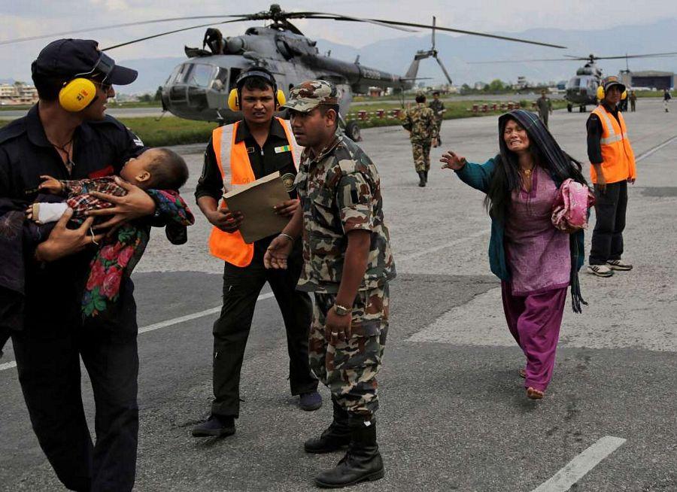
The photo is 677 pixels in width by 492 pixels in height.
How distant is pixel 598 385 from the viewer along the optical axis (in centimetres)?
501

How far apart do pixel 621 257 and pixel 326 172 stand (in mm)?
6143

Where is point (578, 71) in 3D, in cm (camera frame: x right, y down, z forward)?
(1718, -1250, 5616)

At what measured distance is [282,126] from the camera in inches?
187

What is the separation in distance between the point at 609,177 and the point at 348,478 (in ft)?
18.0

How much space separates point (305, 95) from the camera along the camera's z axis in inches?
145

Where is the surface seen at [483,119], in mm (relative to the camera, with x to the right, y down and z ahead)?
(8883, -7776, 48188)

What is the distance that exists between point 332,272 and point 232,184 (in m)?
1.17

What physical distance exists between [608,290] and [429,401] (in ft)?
11.1

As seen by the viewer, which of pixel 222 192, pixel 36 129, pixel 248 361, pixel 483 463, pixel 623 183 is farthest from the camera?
pixel 623 183

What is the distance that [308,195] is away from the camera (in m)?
3.82

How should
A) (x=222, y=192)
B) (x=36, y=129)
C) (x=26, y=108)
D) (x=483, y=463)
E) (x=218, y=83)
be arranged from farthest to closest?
(x=26, y=108) > (x=218, y=83) > (x=222, y=192) > (x=483, y=463) > (x=36, y=129)

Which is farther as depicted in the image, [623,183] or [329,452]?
[623,183]

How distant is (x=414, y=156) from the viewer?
650 inches

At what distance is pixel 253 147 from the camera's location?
464 centimetres

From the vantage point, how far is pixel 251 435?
4496mm

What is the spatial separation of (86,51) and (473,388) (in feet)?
10.5

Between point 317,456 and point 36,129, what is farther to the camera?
point 317,456

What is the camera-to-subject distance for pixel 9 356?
6105 mm

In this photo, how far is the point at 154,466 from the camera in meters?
4.11

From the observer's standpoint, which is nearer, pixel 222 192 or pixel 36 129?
pixel 36 129

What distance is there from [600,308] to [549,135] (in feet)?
8.42

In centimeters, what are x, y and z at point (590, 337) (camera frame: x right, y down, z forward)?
(193, 70, 602)
